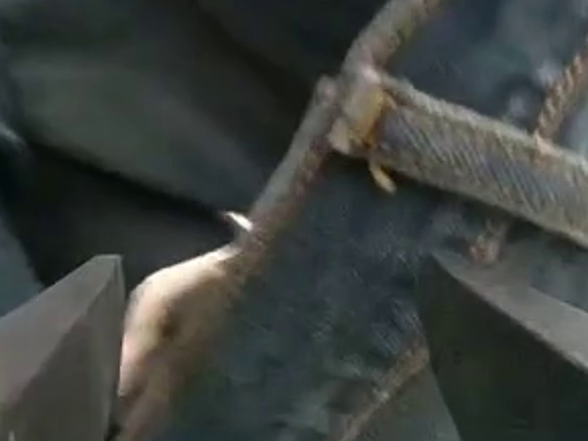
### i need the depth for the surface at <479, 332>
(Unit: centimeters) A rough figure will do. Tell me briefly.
Approximately 9 centimeters.

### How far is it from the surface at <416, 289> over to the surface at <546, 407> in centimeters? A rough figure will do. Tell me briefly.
About 3 centimeters.

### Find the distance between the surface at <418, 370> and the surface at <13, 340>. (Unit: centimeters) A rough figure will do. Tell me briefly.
Estimated: 7 centimeters.

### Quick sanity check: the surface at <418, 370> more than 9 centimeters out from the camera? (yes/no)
yes

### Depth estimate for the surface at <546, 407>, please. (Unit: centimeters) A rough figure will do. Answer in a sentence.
The depth is 8 centimeters.

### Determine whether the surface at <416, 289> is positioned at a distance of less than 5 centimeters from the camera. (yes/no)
no

